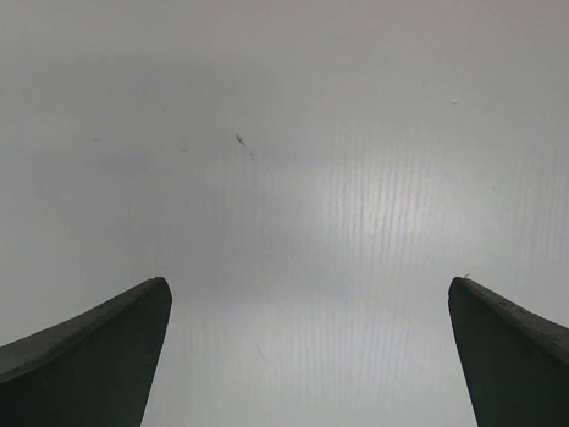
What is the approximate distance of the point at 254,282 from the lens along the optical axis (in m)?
0.300

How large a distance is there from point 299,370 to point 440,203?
140mm

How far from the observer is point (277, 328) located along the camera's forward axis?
0.303 metres

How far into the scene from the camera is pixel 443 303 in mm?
306

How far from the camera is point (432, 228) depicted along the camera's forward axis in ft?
0.989

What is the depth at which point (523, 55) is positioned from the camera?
0.294m

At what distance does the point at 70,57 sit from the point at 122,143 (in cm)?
5.5

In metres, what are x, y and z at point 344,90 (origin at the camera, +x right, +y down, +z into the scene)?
(0.037, -0.074, 0.291)

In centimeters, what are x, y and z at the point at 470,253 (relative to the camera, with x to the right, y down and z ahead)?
(12.1, 2.6, 30.4)

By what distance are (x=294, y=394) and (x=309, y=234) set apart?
0.106 m

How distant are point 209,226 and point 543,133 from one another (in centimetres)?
22.0

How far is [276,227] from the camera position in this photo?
29.7cm

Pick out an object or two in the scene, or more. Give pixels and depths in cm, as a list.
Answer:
- table (322,117): 29.2 cm

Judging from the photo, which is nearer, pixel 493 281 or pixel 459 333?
pixel 459 333

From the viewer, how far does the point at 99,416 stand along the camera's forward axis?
4.05 inches

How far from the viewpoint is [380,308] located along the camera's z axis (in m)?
0.305

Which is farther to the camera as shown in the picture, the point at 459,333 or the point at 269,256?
the point at 269,256

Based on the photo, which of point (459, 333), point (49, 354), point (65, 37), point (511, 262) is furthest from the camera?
point (511, 262)
